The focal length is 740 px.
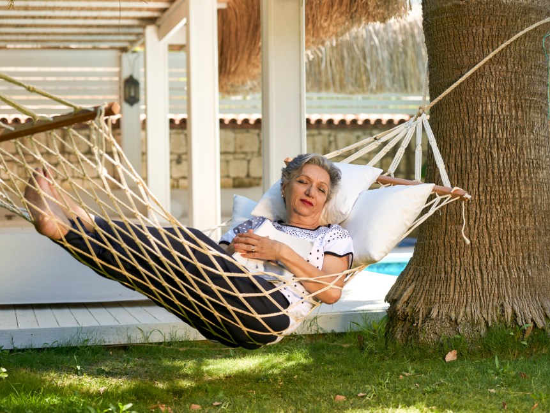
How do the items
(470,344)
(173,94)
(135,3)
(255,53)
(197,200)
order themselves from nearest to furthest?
(470,344) → (197,200) → (135,3) → (255,53) → (173,94)

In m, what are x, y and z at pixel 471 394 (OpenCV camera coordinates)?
(0.70, 0.67, 2.65)

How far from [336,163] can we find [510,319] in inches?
38.1

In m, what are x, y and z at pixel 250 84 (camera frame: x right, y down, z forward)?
(-0.25, -1.23, 7.45)

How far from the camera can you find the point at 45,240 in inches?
163

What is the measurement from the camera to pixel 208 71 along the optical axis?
14.0 feet

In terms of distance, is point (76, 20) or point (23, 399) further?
point (76, 20)

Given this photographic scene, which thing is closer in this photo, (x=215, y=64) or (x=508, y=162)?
(x=508, y=162)

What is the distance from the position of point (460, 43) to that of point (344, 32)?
2.40 meters

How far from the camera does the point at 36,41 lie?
6677 mm

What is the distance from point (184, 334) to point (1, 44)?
14.7 ft

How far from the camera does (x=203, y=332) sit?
2610mm

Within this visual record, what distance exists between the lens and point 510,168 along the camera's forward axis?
317 cm

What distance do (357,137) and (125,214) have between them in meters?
3.69

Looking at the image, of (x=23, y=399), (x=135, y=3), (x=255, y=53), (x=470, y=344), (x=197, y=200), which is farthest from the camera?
(x=255, y=53)

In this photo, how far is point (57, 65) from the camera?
7687mm

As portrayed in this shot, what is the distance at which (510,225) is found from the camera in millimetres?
3159

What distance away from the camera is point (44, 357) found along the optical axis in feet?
10.7

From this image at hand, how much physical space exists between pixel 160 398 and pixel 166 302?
1.50ft

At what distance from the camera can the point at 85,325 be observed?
3526mm

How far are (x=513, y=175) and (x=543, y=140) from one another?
0.24 metres

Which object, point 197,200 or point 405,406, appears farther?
point 197,200

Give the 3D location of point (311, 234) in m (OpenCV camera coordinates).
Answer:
(0.14, 0.11, 2.86)
